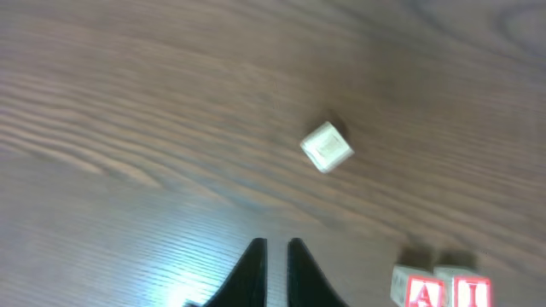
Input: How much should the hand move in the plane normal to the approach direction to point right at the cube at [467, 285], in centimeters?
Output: 15.9cm right; 12.5cm down.
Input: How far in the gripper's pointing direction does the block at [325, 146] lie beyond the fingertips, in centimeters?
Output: 15.0cm.
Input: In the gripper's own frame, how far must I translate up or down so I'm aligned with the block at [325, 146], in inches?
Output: 1.1in down.
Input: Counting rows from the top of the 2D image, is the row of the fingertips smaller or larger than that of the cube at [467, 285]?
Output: Smaller.
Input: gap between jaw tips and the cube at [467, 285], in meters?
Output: 0.219m.
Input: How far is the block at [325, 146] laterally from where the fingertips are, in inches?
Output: 1.7in right.
